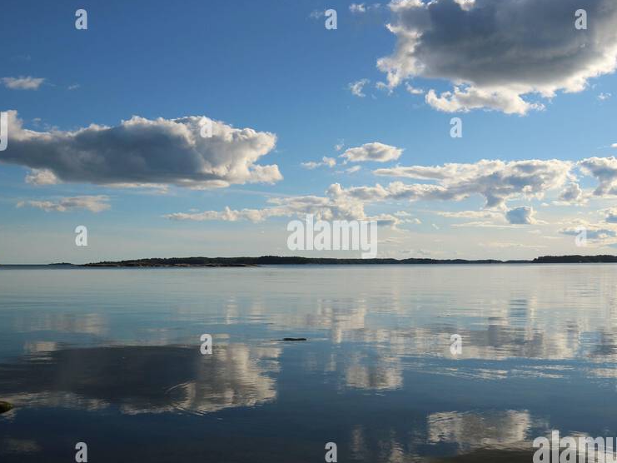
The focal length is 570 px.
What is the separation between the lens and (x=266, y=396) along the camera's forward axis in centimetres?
1828

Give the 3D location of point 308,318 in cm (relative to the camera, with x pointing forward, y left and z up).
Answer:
(4122, -5, -644)

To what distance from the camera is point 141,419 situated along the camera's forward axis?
626 inches

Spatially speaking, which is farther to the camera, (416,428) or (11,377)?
(11,377)

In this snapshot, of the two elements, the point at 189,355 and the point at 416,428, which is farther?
the point at 189,355

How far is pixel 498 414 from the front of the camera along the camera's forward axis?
16.0 meters

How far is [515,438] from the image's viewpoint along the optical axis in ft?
45.3

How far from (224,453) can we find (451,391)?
890 centimetres

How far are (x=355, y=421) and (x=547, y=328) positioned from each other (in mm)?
23054

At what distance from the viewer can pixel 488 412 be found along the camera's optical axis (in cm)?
1622

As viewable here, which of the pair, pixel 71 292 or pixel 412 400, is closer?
pixel 412 400

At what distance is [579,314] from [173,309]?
33.2m

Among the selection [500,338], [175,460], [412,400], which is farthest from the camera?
[500,338]

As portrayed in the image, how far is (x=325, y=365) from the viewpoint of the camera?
2321 cm

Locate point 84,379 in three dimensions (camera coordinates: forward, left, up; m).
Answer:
(20.81, 8.15, -5.45)

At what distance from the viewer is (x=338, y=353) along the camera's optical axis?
25997mm

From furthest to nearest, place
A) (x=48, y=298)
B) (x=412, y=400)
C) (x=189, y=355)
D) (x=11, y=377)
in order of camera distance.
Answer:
(x=48, y=298)
(x=189, y=355)
(x=11, y=377)
(x=412, y=400)

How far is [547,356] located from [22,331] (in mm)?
29242

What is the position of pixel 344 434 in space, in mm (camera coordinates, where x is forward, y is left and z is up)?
(14279, -932, -5243)

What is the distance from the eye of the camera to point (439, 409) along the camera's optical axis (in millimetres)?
16626

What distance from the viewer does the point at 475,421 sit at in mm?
15313

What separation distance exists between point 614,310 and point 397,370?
1254 inches

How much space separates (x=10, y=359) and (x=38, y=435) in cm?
1189
